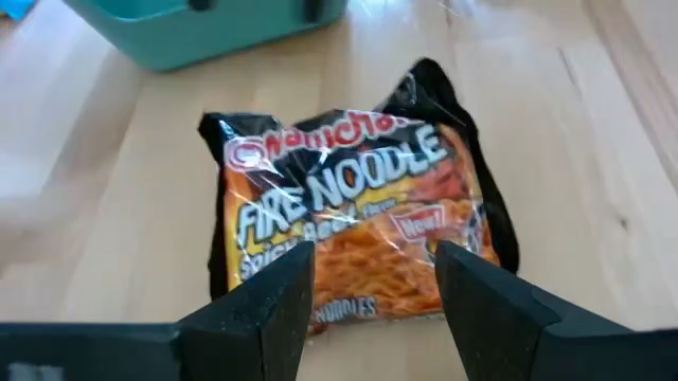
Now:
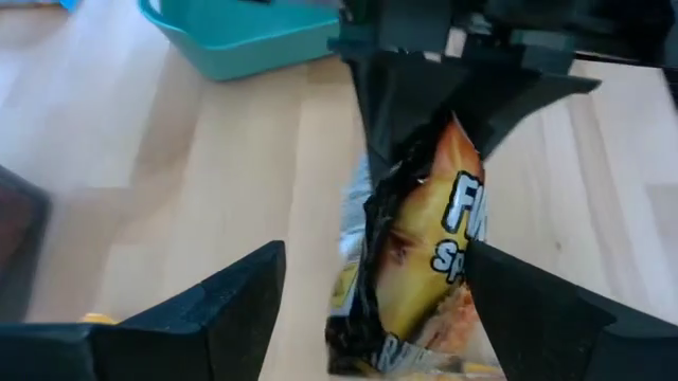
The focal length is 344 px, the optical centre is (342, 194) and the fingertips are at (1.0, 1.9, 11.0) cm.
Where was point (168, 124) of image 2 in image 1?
[100, 121]
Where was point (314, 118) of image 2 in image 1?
[271, 100]
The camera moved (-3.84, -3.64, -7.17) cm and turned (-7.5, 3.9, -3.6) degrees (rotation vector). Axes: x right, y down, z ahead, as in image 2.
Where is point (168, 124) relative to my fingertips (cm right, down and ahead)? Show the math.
Match in image 1: (100, 121)
Lens distortion: small
Corrected for the turn = (100, 121) rotated by (7.5, -3.9, 3.6) degrees = (59, 49)
Shift in x = 59 - 168 = -109 px
Pixels from centre = 59 - 342 = -283 px
Depth = (focal length * move right - pixels from centre * move ahead) / shift = (344 * (-3.84) - (-283) * (-7.17)) / (-109) = (-1320.96 - 2029.11) / (-109) = -3350.07 / (-109) = 30.7 cm
Right of the camera = (x - centre x) * depth / focal length = (168 - 342) * 30.7 / 344 = -15.5 cm
Down from the camera = (y - centre y) * depth / focal length = (124 - 194) * 30.7 / 344 = -6.2 cm
From the fingertips = (right, down, depth) - fingertips = (-15.5, -6.2, 30.7) - (1.0, 1.9, 11.0) = (-16.5, -8.1, 19.7) cm
Between the fingers? no
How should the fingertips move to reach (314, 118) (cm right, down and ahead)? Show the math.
Match in image 1: (271, 100)
Lens distortion: small
Corrected for the turn = (271, 100) rotated by (7.5, -3.9, 3.6) degrees = (250, 42)
Shift in y = 42 - 118 = -76 px
Pixels from centre = 42 - 194 = -152 px
Depth = (focal length * move down - pixels from centre * move ahead) / shift = (344 * (-3.64) - (-152) * (-7.17)) / (-76) = (-1252.16 - 1089.84) / (-76) = -2342 / (-76) = 30.8 cm
Right of the camera = (x - centre x) * depth / focal length = (314 - 342) * 30.8 / 344 = -2.5 cm
Down from the camera = (y - centre y) * depth / focal length = (118 - 194) * 30.8 / 344 = -6.8 cm
From the fingertips = (right, down, depth) - fingertips = (-2.5, -6.8, 30.8) - (1.0, 1.9, 11.0) = (-3.5, -8.7, 19.8) cm
Between the fingers? no
